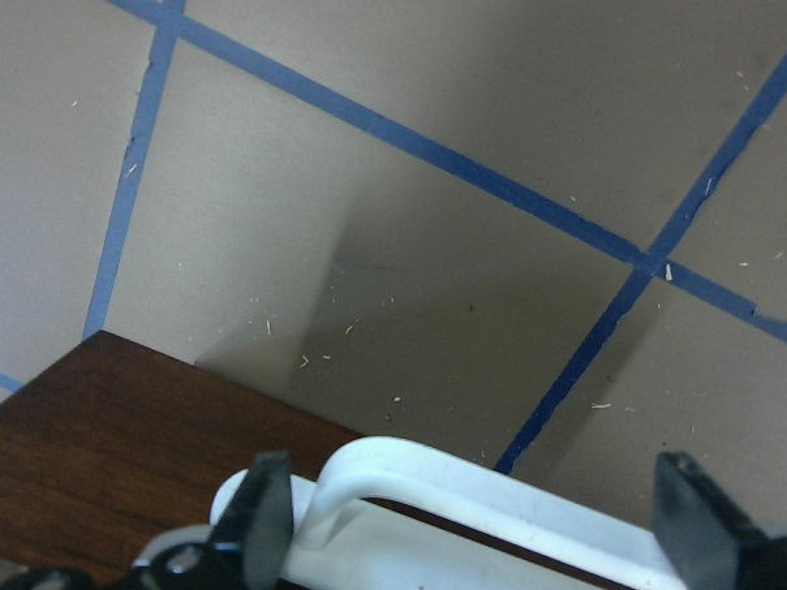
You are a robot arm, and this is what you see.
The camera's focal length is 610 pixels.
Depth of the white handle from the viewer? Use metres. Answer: 0.147 metres.
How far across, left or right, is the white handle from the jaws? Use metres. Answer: Close to 0.018 metres left.
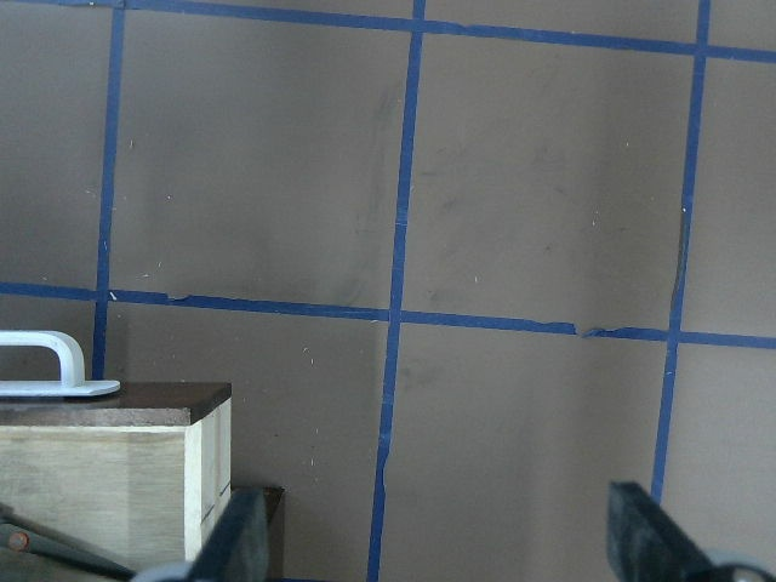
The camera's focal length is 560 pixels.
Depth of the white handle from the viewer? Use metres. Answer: 0.351 metres.
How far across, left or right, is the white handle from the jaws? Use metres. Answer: Close to 0.219 metres left.
